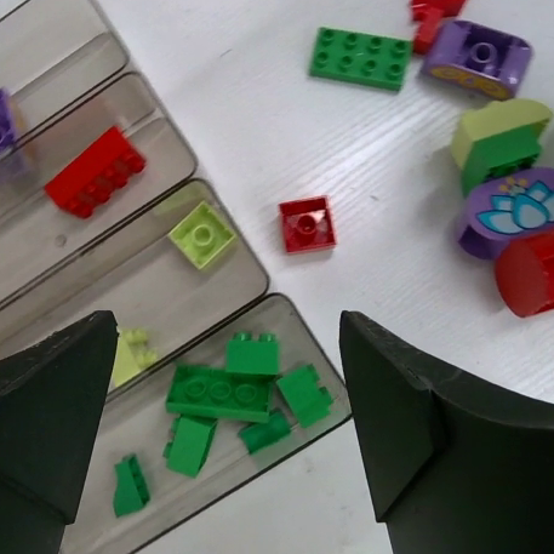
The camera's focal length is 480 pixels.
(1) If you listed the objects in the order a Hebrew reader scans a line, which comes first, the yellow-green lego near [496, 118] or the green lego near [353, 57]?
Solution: The yellow-green lego.
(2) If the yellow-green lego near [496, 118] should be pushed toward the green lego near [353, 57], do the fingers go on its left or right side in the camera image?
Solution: Right.
